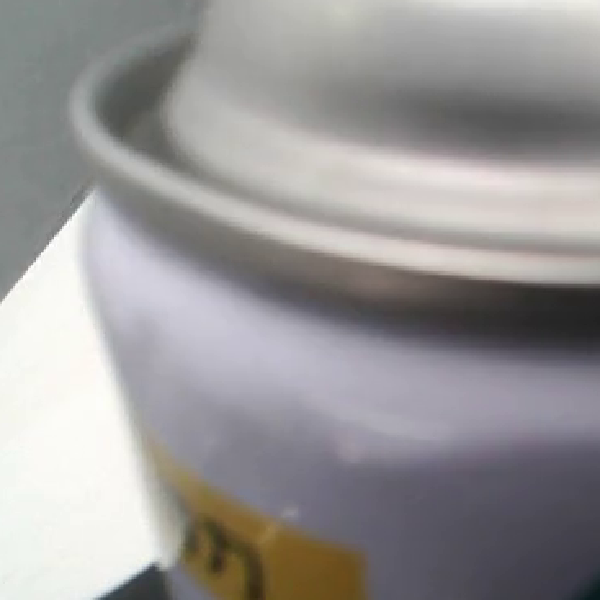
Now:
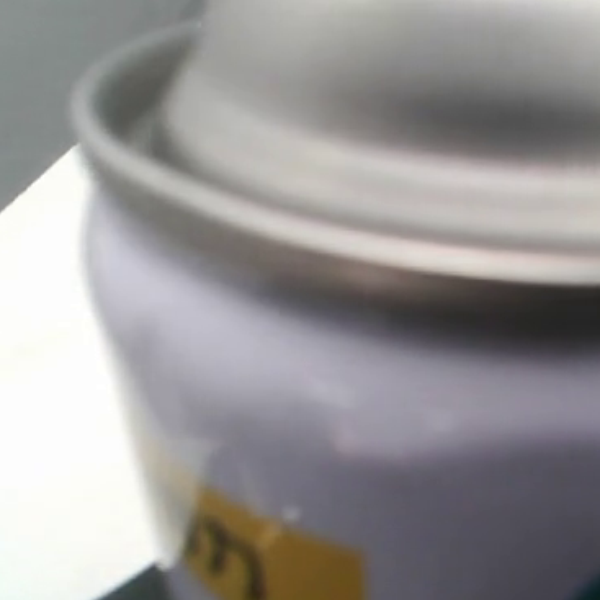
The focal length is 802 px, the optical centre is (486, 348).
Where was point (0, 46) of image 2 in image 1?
[53, 31]
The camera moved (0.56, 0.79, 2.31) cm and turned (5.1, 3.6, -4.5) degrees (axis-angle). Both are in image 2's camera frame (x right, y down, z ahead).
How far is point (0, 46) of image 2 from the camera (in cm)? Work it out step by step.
Same point in image 1: (53, 31)
Lens distortion: too large to triangulate
Estimated depth ~ 59.0 cm
